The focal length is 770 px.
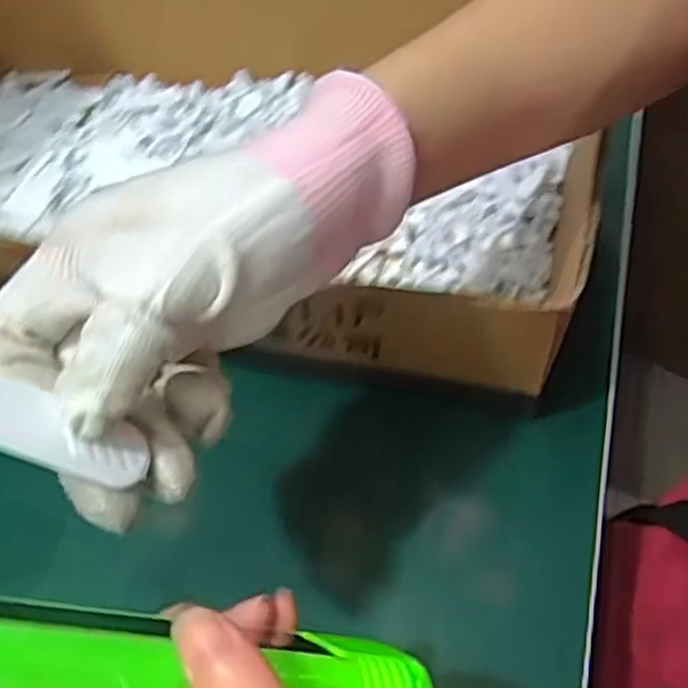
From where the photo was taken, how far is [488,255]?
0.384 m

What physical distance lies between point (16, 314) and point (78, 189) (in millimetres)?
250

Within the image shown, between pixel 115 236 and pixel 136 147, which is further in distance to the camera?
pixel 136 147

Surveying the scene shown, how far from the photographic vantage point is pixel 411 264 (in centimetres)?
39.3

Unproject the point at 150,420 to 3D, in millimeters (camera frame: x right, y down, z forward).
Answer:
(-55, 21, 217)

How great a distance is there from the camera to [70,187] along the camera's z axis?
0.425 m

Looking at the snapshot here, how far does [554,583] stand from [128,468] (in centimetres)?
20.1

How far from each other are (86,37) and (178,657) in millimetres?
447

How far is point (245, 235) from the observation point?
19.2 centimetres

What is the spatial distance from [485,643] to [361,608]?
0.050m

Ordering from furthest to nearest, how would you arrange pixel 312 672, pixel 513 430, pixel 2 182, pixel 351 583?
pixel 2 182
pixel 513 430
pixel 351 583
pixel 312 672

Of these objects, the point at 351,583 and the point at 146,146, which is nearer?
the point at 351,583

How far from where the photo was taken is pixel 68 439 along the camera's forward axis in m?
0.194

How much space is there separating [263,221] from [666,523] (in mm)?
317

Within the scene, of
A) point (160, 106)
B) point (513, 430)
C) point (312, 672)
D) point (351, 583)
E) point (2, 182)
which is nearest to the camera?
point (312, 672)

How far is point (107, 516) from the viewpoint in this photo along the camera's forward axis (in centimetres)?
20.2

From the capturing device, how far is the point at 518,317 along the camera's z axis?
0.297 meters

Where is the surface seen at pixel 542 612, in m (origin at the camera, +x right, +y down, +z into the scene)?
(0.079, 0.106, 0.321)

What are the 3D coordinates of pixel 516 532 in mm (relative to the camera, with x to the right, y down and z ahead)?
(74, 80, 344)

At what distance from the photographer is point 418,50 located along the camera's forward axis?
247 millimetres

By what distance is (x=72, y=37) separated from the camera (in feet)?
1.630

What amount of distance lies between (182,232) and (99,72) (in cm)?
39.1

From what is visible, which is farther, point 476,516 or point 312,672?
point 476,516
